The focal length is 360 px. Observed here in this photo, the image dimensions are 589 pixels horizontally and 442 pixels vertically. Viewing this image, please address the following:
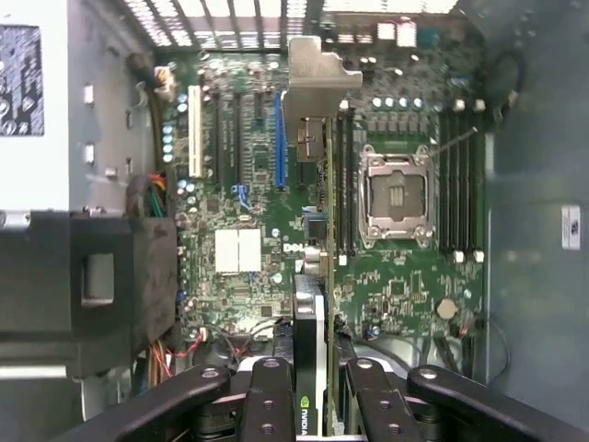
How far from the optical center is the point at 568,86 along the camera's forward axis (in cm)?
25.5

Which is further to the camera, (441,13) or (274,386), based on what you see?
(441,13)

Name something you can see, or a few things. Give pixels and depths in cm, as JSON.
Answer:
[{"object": "open processor socket", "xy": [398, 193], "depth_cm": 36.1}, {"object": "gpu", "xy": [312, 318], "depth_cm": 13.2}, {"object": "green motherboard", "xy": [244, 250], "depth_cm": 35.3}]

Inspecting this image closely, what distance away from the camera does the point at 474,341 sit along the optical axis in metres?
0.378

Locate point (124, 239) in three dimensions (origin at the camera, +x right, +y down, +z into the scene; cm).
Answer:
(-11.1, 1.0, 23.6)

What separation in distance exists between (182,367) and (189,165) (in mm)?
196

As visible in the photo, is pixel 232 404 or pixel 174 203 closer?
pixel 232 404

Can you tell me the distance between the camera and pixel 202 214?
0.357 m

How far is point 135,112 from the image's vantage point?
0.309 m

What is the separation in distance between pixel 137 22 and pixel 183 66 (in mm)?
62

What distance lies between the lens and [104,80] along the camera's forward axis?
256 mm

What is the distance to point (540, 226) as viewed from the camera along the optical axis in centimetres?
28.8

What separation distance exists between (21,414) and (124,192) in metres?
0.162

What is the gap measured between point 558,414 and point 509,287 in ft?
0.342

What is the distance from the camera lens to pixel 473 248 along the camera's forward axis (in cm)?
35.9

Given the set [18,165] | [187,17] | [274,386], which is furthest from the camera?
[187,17]

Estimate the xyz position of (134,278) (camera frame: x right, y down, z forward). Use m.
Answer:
(-0.108, 0.036, 0.245)

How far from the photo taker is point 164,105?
35.4 cm
